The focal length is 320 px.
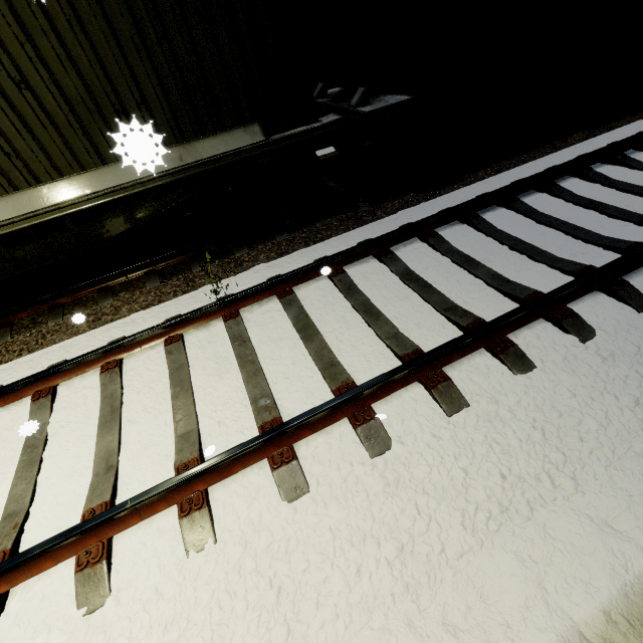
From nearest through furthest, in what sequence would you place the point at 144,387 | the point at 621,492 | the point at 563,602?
1. the point at 563,602
2. the point at 621,492
3. the point at 144,387

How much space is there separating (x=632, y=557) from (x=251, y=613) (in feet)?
8.05

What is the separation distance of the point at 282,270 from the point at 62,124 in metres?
3.28

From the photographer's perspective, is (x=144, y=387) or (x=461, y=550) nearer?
(x=461, y=550)

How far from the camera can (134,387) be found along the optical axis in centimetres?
366

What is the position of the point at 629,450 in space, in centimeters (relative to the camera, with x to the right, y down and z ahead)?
(235, 98, 245)

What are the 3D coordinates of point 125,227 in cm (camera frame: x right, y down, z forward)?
(-298, -143, 488)

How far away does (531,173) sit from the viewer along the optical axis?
19.2 feet

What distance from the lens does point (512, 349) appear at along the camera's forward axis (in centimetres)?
304

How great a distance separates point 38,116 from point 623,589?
6.94 meters

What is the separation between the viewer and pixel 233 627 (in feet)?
6.78

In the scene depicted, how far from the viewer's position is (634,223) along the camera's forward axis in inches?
167

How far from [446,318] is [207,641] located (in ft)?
10.9

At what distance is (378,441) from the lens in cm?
268

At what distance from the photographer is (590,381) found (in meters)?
2.80

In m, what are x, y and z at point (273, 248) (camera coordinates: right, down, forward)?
(-0.83, -1.27, 5.61)

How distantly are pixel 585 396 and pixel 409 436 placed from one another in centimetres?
153

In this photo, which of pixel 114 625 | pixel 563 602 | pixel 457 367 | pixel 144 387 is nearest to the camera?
pixel 563 602

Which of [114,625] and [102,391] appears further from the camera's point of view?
[102,391]

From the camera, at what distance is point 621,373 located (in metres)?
2.82

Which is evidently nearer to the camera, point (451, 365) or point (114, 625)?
point (114, 625)

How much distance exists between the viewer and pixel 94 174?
14.3ft

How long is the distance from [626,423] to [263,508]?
2.94 meters
